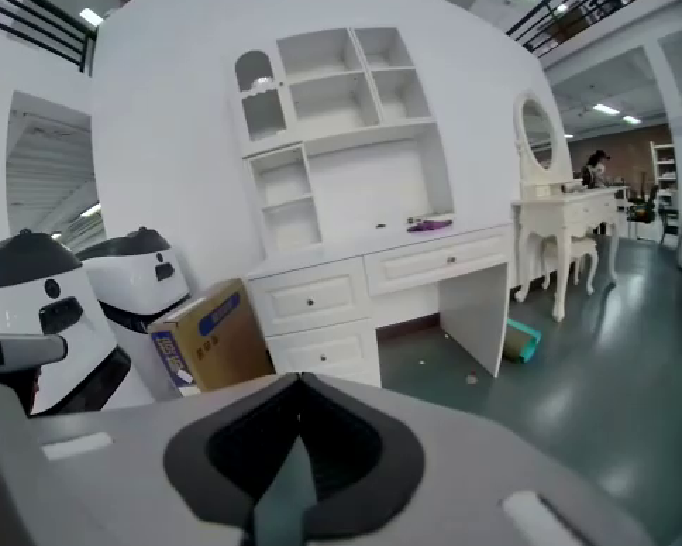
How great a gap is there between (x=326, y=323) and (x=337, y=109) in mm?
1189

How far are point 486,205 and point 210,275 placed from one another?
187.8 cm

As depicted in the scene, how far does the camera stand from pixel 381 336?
1.459 m

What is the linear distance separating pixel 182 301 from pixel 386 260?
1.075m

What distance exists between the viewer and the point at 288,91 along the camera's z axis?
802 millimetres

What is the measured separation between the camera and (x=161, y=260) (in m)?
0.851

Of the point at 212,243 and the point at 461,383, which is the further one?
the point at 212,243

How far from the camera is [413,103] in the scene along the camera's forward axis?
101.3 centimetres

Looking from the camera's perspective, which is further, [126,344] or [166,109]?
[166,109]

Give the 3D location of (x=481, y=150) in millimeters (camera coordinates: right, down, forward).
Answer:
(969, -807, 1226)

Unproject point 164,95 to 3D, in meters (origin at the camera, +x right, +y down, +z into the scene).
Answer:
(-1.122, -1.205, 0.856)

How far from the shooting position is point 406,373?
1106 mm

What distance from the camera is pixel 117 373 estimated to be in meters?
0.412

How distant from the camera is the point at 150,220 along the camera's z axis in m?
1.039

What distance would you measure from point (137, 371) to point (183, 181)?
1.084m

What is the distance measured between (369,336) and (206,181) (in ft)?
3.976

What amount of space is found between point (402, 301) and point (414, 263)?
0.766 m

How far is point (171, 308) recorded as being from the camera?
85.4 centimetres

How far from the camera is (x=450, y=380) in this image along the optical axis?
985mm

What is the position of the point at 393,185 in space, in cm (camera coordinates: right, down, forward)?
(32.2, -51.3, 121.5)

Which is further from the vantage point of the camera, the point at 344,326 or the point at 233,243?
the point at 233,243
